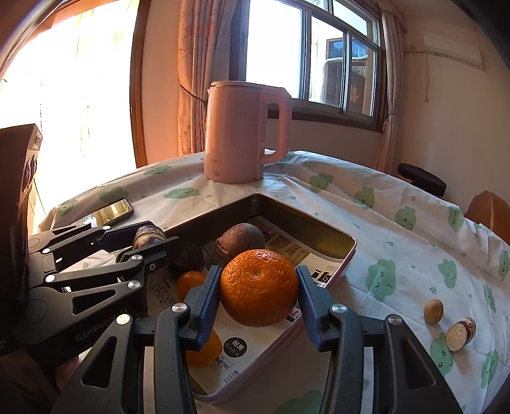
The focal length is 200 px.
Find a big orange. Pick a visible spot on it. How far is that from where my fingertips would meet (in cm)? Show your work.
Where the fingertips would meet: at (258, 273), depth ≈ 12.9 cm
Big orange: at (259, 286), depth ≈ 9.3 cm
Forward = object depth − fingertip depth = 9.3 − 12.9 = -3.6 cm
Right of the fingertips ≈ 0.0 cm
Down from the fingertips ≈ -0.3 cm
Straight-line distance = √(forward² + right² + down²) = √((-3.6)² + 0.0² + (-0.3)²) = 3.6 cm
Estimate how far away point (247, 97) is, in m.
0.32
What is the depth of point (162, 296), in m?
0.17
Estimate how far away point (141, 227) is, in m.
0.15
